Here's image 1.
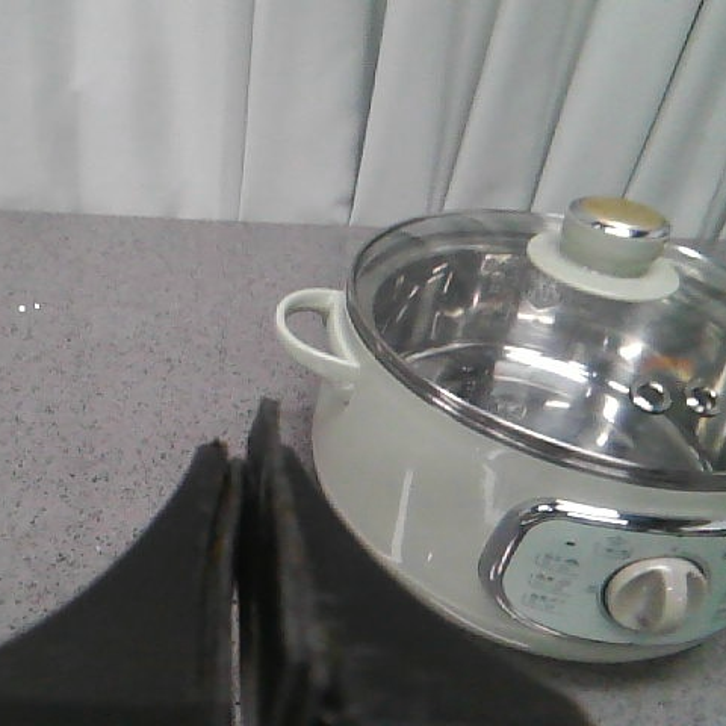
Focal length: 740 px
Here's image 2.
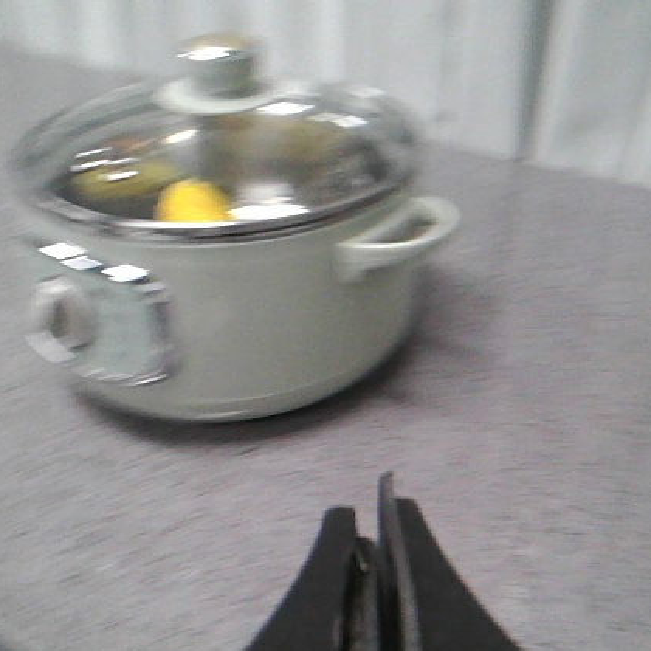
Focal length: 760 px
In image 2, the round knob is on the left.
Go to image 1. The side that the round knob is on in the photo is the right.
